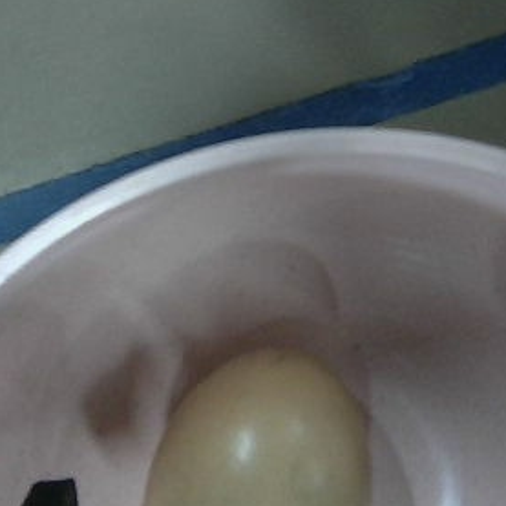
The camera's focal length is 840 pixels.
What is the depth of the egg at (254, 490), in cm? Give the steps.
True size ≈ 4.2 cm
Opposite edges: (147, 490), (369, 490)
Size in pixels = 369 - 147 = 222 px
Depth = focal length * true size / size in pixels = 840 * 4.2 / 222 = 15.9 cm
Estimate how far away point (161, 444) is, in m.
0.166
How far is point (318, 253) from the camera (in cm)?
17.1
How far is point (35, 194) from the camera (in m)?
0.184
